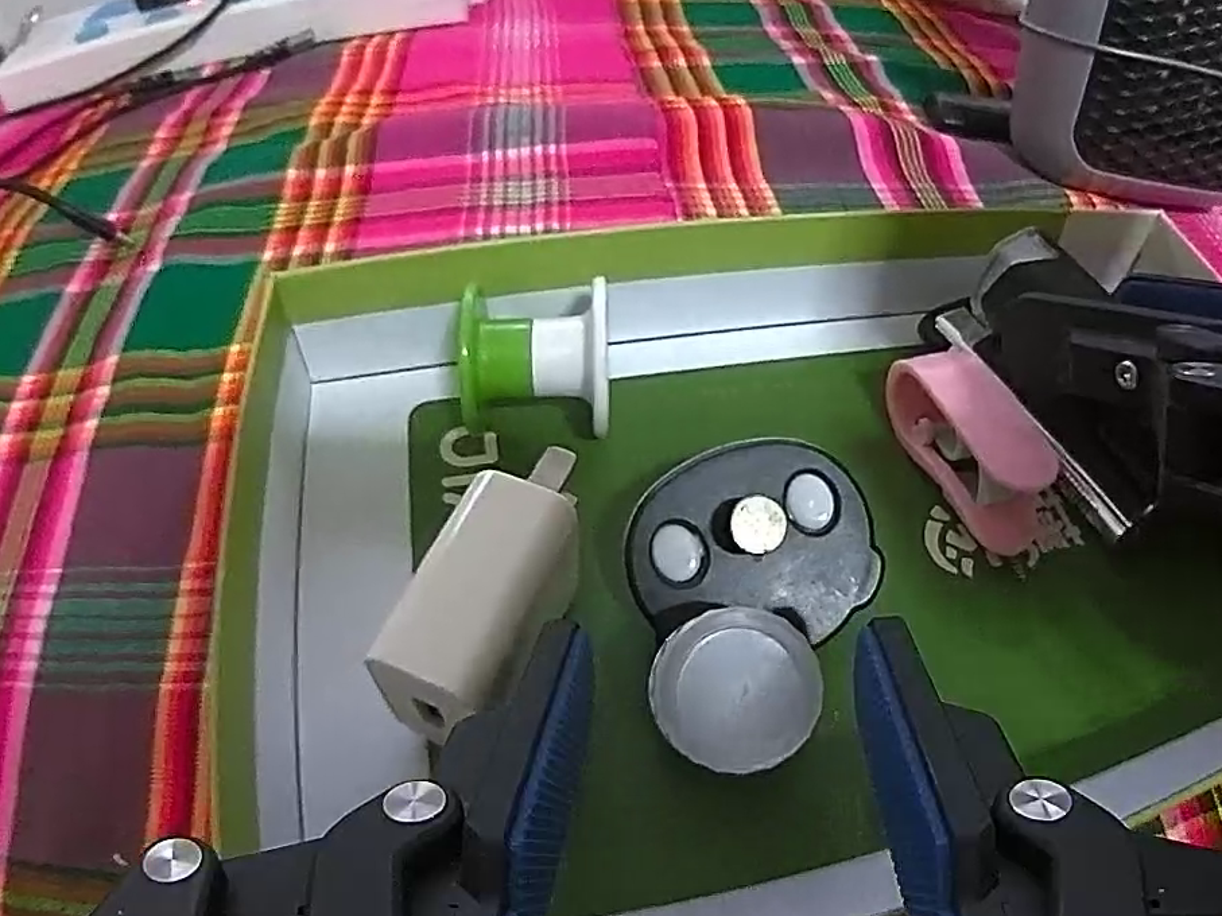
Question: Would a gripper starting at the right edge of the image have less or more risk of hitting the pink clip than one at the left edge?
Answer: More

Question: Of the right or left border of the picture, which does the pink clip sit nearer to?
Answer: Right

